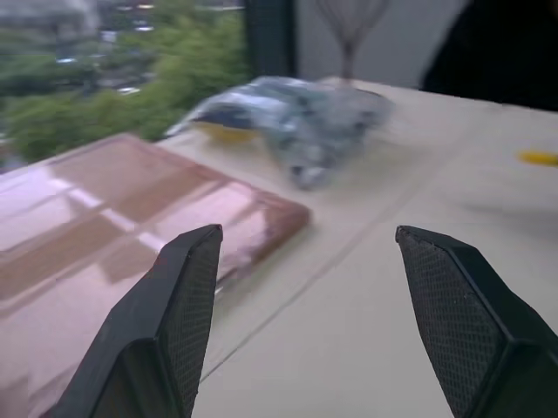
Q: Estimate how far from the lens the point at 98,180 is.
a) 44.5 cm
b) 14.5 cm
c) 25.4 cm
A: a)
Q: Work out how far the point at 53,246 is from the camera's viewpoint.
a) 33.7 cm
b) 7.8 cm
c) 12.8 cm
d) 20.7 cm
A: a)
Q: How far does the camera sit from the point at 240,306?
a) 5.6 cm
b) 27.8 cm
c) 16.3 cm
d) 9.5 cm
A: b)
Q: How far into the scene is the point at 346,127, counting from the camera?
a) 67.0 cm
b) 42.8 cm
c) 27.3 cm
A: b)
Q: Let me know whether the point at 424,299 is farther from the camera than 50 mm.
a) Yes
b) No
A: a)
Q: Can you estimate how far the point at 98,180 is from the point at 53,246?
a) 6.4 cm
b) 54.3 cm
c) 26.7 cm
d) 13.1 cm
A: d)
